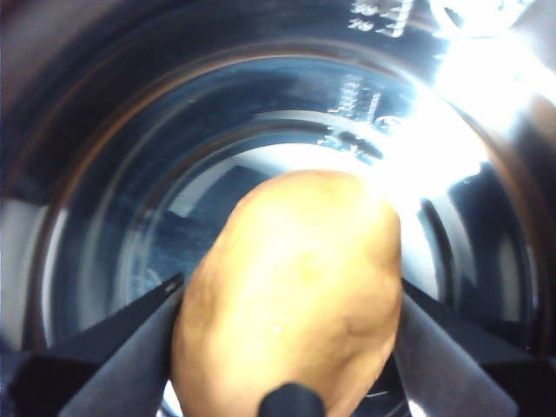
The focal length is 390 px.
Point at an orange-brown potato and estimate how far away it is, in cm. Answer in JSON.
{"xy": [295, 287], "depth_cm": 8.6}
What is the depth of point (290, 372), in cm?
8.0
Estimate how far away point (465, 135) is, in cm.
12.7
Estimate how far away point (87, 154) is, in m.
0.127
